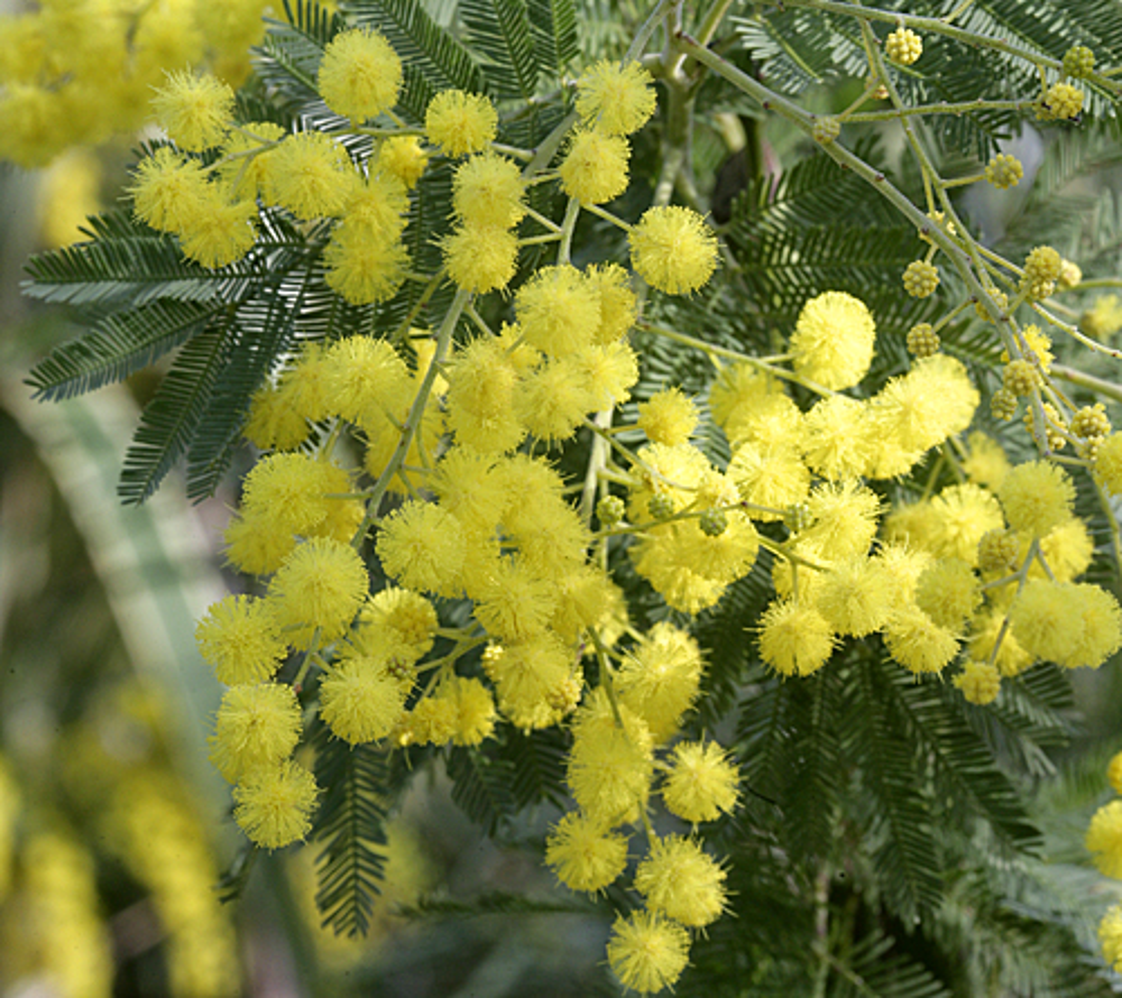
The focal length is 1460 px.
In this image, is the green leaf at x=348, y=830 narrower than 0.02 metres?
Yes
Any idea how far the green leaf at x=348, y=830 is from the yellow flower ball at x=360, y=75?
About 3.3 inches
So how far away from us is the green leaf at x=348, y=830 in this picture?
About 6.4 inches
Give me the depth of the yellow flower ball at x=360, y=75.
About 5.1 inches
